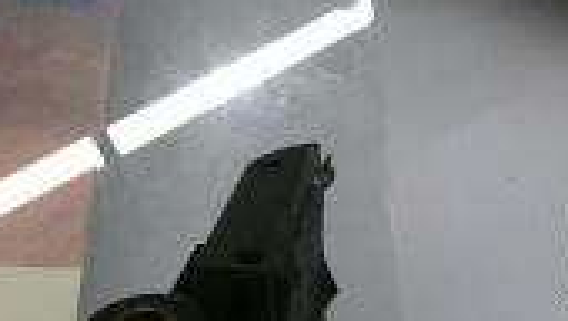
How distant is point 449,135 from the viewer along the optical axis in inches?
9.41

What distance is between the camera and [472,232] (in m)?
0.21

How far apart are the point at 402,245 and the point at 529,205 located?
4.7 cm

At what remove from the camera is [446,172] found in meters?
0.23

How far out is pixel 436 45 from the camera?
0.27 meters

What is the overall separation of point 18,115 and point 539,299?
0.14m

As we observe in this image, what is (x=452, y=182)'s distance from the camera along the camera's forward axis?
0.22 m

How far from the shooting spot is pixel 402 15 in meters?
0.28

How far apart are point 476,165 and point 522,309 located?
0.06 m

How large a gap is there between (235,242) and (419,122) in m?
0.17

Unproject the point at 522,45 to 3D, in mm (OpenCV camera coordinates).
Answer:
(95, -46, 280)

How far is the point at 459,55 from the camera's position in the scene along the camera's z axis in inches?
10.62

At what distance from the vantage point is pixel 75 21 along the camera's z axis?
0.630 feet

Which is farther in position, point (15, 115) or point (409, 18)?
point (409, 18)

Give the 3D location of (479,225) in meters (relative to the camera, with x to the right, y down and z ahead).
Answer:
(0.059, 0.020, 0.212)
